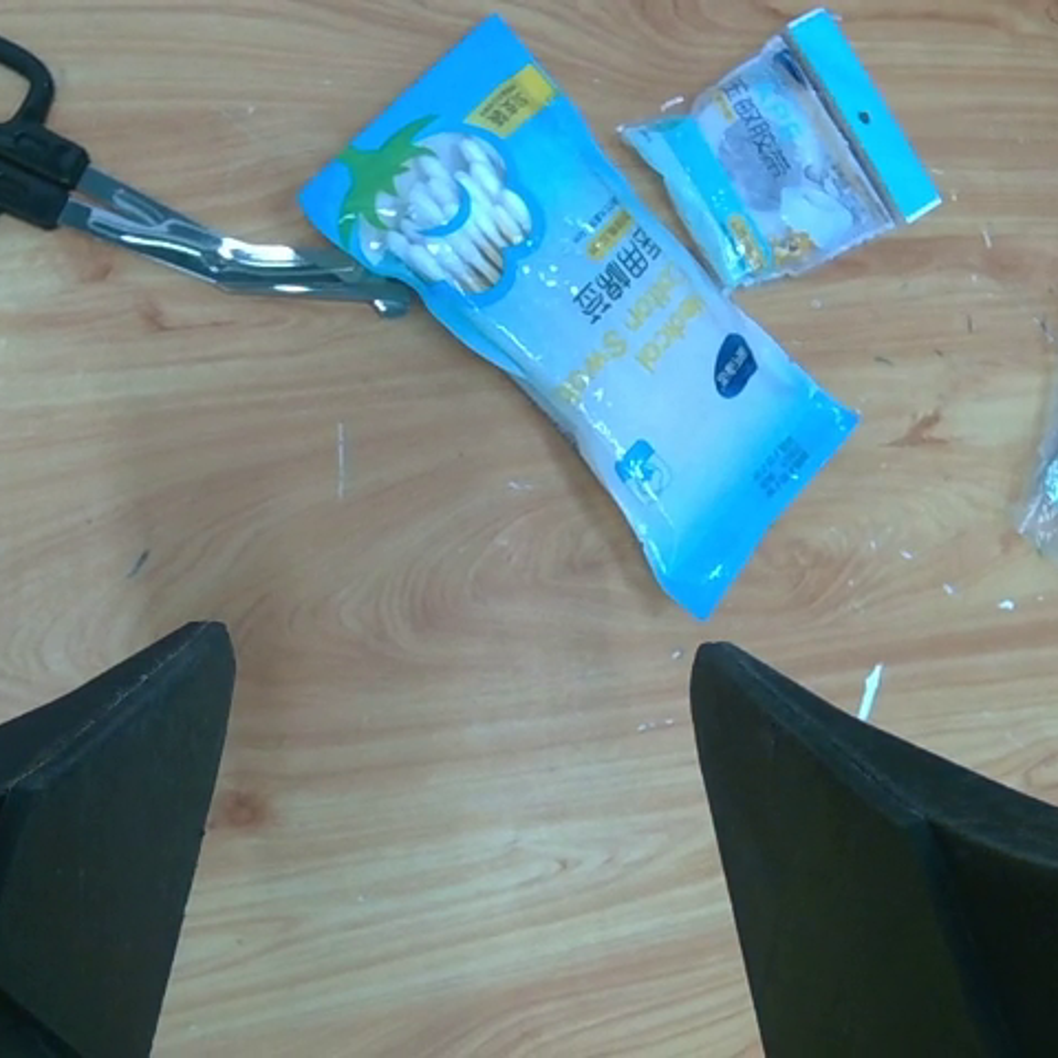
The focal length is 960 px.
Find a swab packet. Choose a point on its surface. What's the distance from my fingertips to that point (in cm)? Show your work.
Where the fingertips would meet: at (457, 657), depth ~ 14.9 cm
Swab packet: at (474, 199), depth ~ 27.6 cm
Forward = object depth - fingertip depth = 27.6 - 14.9 = 12.7 cm
Right of the fingertips ~ 0.4 cm
Down from the fingertips ~ -11.7 cm
Total distance = sqrt(forward**2 + right**2 + down**2) = sqrt(12.7**2 + 0.4**2 + (-11.7)**2) = 17.3 cm
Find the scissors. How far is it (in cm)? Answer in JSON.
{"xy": [38, 181], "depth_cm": 25.7}
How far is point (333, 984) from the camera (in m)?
0.27
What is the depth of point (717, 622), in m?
0.31
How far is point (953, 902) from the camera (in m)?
0.07
